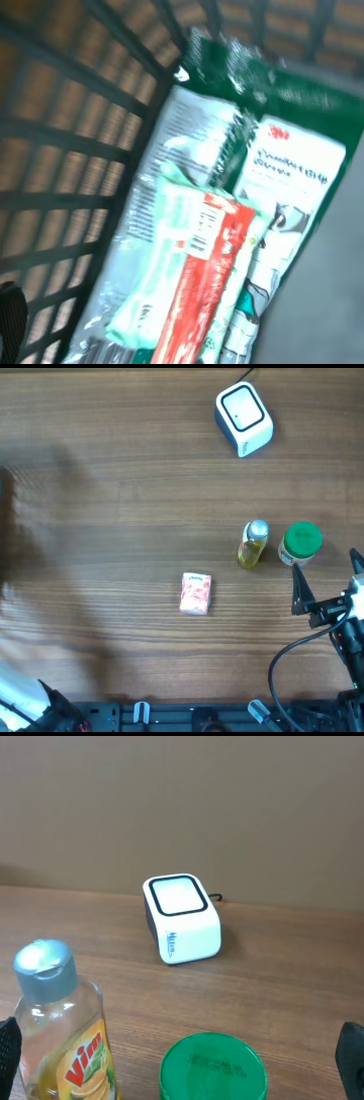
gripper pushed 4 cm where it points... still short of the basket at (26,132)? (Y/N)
Y
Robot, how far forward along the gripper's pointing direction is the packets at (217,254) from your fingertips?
9.3 cm
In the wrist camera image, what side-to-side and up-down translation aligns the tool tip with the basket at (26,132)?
7.9 cm to the left, 2.6 cm up
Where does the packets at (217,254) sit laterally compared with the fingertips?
1.3 cm to the right
